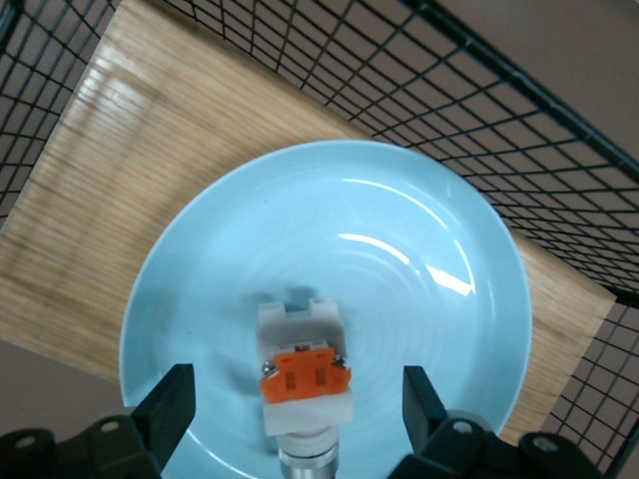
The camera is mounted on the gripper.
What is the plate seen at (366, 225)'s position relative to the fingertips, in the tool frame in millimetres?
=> right 30mm; up 69mm; forward 19mm
